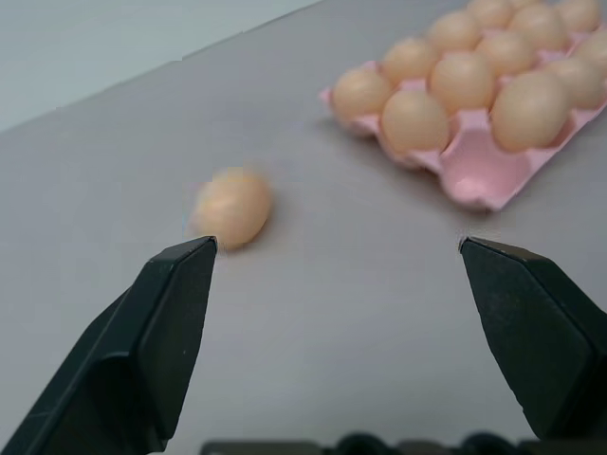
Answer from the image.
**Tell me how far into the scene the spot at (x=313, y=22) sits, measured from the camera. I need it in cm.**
36.4 centimetres

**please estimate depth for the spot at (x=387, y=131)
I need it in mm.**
213 millimetres

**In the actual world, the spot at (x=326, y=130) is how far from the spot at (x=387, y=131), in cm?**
6.1 centimetres

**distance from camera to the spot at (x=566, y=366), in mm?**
63 millimetres

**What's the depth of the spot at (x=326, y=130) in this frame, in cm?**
26.3 centimetres

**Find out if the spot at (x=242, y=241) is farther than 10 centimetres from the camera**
yep

